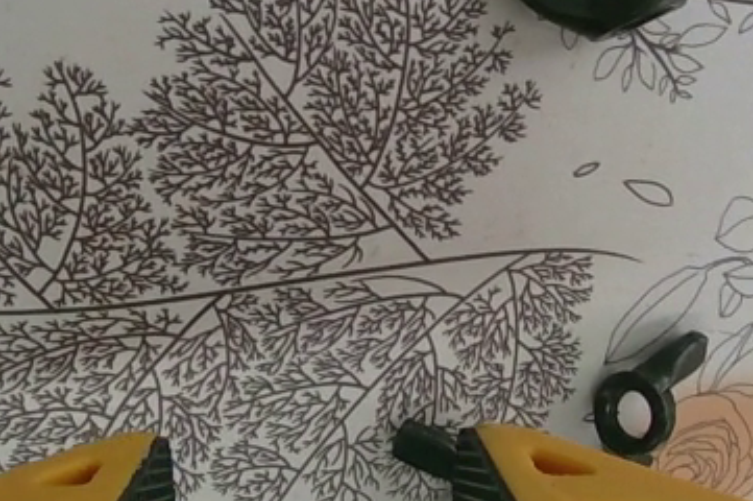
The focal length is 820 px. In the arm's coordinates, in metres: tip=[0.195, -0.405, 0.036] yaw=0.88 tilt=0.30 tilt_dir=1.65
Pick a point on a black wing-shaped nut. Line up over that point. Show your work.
Black wing-shaped nut: pixel (426, 454)
Where the gripper would land: (275, 366)
Error right in the image ≈ 0.021 m
Error up in the image ≈ -0.015 m
Image right, in the arm's axes = (cos(yaw), sin(yaw)) = (cos(0.88), sin(0.88)) = (0.637, 0.771)
Image up, in the arm's axes = (-sin(yaw), cos(yaw)) = (-0.771, 0.637)
Move = error right · image right + error up · image up = 0.021 · (0.637, 0.771) + (-0.015) · (-0.771, 0.637) = (0.025, 0.007) m
New position = tip + move = (0.195, -0.405) + (0.025, 0.007) = (0.220, -0.398) m
Distance to move = √(0.025² + 0.007²) = 0.026 m
Lined up before the move (within 0.02 m)? 0.026 ≥ 0.02, so no
